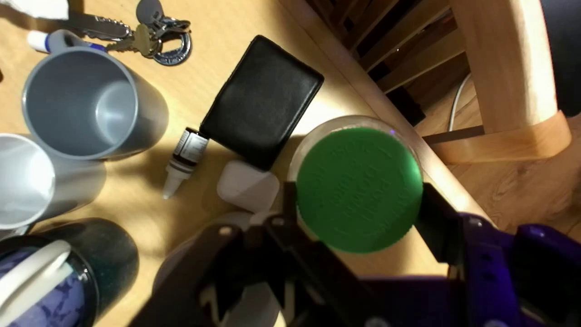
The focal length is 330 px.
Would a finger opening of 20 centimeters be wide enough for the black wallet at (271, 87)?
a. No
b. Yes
b
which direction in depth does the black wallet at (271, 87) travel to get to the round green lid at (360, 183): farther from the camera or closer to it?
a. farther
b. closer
b
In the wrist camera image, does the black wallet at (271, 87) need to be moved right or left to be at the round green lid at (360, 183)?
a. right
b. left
a
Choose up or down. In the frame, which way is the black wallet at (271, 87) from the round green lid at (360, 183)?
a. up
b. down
a
